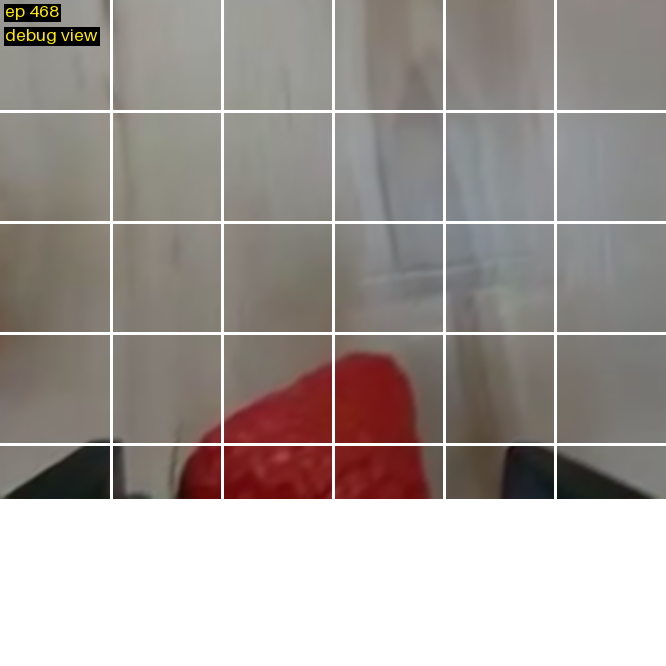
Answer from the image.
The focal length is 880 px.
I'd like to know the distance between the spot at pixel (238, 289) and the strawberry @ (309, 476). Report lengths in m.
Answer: 0.035
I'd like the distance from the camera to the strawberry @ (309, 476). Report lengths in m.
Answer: 0.096
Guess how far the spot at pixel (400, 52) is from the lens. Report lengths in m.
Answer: 0.126
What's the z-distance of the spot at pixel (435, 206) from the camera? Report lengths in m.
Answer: 0.126
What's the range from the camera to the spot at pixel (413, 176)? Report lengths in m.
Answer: 0.126
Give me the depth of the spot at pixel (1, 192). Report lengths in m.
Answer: 0.122
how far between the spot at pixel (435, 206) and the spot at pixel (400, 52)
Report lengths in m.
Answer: 0.022
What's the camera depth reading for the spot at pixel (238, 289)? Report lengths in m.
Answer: 0.123
